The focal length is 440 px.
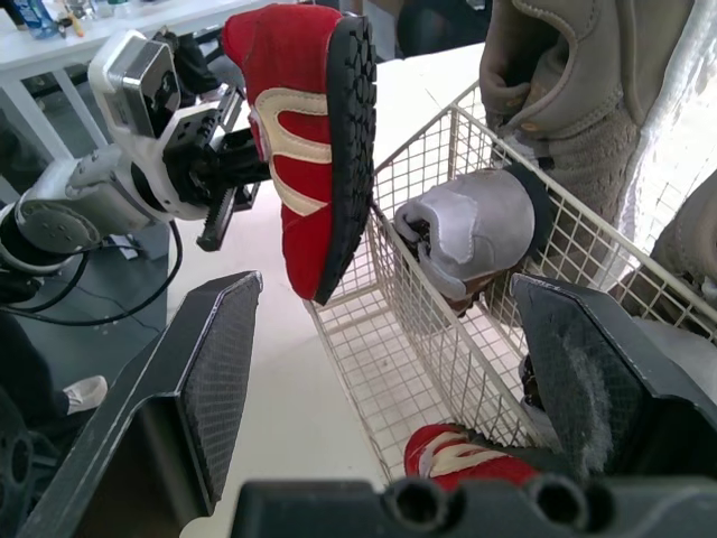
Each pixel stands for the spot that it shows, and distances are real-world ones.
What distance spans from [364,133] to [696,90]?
0.145m

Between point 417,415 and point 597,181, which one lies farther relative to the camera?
point 417,415

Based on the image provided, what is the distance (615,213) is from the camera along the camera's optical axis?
228 millimetres

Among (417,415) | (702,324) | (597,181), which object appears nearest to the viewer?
(702,324)

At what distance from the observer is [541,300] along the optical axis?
0.295 feet

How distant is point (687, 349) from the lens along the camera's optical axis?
0.461ft

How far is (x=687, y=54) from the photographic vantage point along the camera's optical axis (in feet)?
0.556

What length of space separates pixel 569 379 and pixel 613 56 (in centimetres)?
14.7

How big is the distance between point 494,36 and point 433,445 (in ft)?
0.628

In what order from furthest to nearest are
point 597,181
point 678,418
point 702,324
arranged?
1. point 597,181
2. point 702,324
3. point 678,418

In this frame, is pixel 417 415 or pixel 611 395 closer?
pixel 611 395

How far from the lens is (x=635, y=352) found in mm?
65

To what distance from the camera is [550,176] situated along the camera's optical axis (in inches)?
8.88

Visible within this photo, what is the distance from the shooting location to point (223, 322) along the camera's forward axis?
76 mm

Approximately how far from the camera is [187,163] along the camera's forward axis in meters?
0.258

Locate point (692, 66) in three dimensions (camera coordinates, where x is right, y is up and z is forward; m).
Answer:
(0.136, 0.080, 0.174)

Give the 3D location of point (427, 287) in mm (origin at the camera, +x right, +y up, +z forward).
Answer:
(38, -12, 236)

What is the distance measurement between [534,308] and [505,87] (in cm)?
16.9

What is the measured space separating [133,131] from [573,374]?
24.8cm

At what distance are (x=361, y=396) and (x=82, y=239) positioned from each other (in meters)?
0.244

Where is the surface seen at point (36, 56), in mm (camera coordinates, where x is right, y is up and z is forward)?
(-689, 447, 930)

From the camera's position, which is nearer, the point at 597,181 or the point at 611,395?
the point at 611,395

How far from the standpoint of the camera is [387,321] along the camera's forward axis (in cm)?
39.6
